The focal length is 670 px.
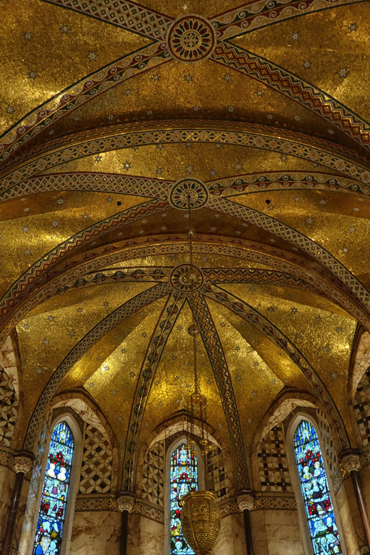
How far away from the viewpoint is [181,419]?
14.9 m

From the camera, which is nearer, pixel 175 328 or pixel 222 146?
pixel 222 146

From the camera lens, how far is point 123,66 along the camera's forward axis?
9214 millimetres

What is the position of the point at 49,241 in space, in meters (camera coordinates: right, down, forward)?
(-2.32, -0.61, 11.52)

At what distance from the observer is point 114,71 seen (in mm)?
9265

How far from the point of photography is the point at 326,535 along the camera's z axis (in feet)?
41.2

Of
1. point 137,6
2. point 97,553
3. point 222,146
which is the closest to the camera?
point 137,6

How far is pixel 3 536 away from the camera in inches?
435

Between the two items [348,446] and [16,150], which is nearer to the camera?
[16,150]

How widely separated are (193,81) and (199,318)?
588cm

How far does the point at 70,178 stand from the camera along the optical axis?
411 inches

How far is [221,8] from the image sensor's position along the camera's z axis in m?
8.70

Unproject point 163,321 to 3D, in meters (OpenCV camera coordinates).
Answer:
(-0.46, 0.93, 14.27)

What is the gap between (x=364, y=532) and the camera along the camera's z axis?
447 inches

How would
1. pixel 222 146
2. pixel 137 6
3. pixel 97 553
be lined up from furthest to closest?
1. pixel 97 553
2. pixel 222 146
3. pixel 137 6

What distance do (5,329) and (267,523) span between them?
632 cm

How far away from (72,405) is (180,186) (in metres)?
5.74

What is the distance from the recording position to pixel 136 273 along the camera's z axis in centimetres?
1304

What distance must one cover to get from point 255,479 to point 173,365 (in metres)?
3.02

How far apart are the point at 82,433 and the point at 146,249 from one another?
14.9ft

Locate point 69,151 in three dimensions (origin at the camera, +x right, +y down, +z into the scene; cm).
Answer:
(-169, -185, 991)

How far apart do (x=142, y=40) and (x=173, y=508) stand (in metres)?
9.16

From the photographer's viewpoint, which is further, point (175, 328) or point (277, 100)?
point (175, 328)
